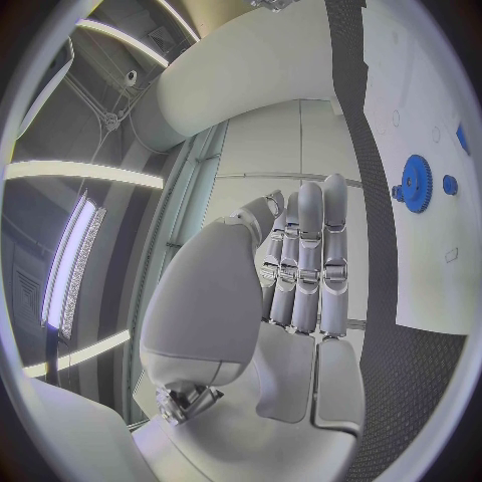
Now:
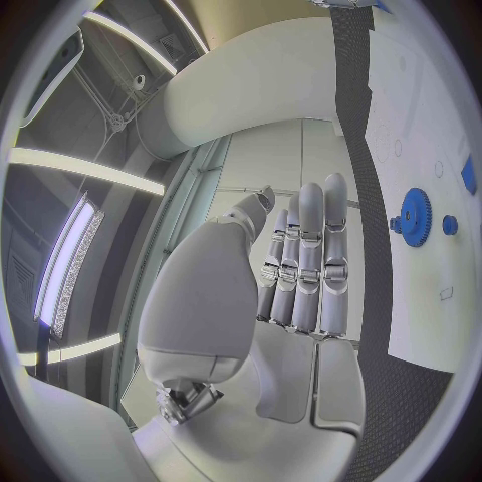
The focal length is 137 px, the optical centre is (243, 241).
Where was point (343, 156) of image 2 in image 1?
[343, 135]
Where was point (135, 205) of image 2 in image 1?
[135, 201]
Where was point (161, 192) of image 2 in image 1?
[160, 185]
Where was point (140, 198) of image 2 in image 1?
[139, 193]
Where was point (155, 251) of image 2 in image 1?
[158, 245]
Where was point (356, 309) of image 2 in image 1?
[361, 288]
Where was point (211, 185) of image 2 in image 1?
[210, 173]
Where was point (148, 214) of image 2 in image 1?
[148, 209]
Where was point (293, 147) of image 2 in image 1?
[291, 128]
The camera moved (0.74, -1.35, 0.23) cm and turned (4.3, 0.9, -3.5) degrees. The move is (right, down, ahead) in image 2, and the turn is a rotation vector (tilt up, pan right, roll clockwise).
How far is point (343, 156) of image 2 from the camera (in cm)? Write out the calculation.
Same point in image 1: (343, 135)
Lens distortion: too large to triangulate
Depth by eye ≈ 109.0 cm
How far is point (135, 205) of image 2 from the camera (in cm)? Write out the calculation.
Same point in image 1: (135, 201)
Lens distortion: too large to triangulate
Depth by eye ≈ 137.0 cm
